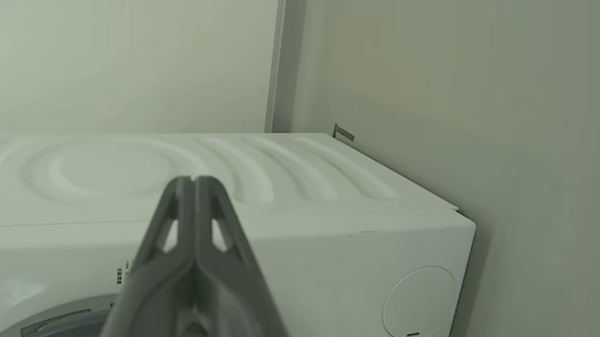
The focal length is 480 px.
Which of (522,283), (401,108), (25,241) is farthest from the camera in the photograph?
(401,108)

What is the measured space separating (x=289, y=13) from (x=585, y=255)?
842 mm

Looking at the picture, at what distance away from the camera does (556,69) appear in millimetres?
597

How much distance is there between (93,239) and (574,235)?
51.4 cm

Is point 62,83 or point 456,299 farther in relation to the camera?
point 62,83

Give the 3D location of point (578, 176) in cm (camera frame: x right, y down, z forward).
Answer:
(27.9, 0.9, 56.8)

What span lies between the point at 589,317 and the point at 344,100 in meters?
0.595

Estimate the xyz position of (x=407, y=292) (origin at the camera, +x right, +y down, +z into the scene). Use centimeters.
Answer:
(12.7, 15.3, 63.0)

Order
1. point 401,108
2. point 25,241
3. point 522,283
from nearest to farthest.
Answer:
point 25,241 < point 522,283 < point 401,108

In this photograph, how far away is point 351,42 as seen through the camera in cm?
101.2

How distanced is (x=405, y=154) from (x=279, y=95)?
1.503 ft

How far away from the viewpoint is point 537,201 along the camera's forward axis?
0.609 m

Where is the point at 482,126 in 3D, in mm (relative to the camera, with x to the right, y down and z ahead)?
(228, -53, 690)

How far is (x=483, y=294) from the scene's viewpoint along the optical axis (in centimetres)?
67.5

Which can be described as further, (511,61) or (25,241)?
(511,61)

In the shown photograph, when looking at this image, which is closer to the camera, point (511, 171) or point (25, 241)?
point (25, 241)

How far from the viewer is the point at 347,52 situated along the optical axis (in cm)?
102.5

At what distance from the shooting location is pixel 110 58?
1.016 meters

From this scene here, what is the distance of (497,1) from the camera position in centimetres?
67.7

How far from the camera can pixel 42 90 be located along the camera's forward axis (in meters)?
0.975

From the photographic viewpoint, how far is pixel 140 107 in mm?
1069

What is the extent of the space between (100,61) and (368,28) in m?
0.568

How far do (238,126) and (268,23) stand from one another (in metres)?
0.250
